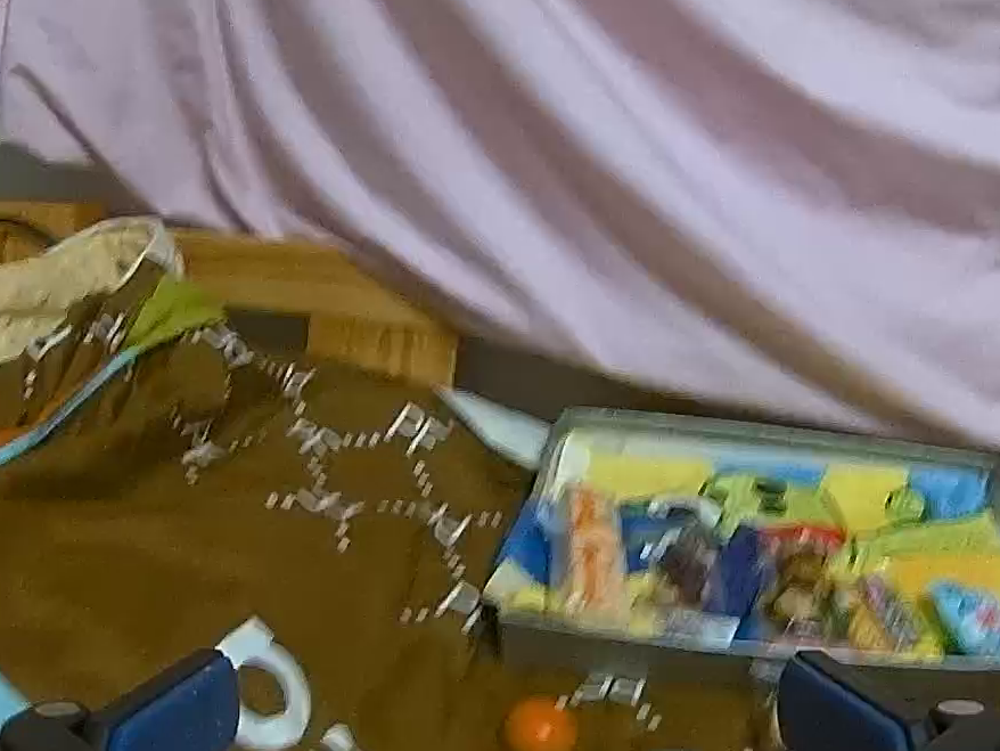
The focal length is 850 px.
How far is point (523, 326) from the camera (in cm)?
61.4
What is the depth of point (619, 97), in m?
0.58
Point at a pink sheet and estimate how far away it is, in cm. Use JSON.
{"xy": [702, 24], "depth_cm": 56.2}
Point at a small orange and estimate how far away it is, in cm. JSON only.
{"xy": [543, 734], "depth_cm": 35.9}
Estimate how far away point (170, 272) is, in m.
0.52
